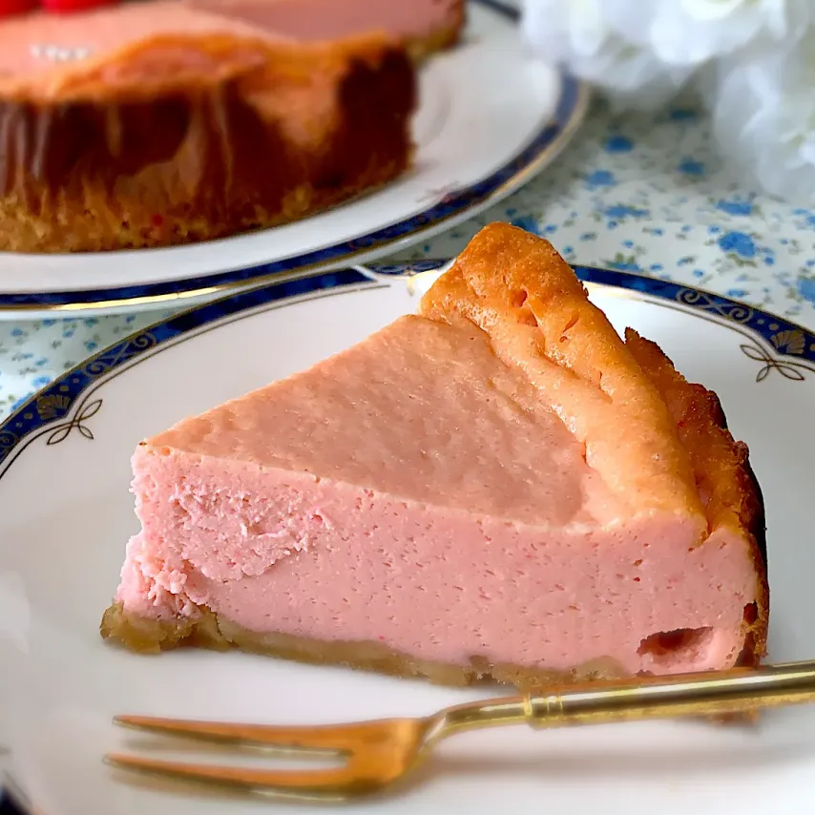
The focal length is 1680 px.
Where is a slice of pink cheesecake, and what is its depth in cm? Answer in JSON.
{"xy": [459, 499], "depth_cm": 25.3}
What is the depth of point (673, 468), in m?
0.251
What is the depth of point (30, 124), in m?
0.329
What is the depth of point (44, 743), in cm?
23.6
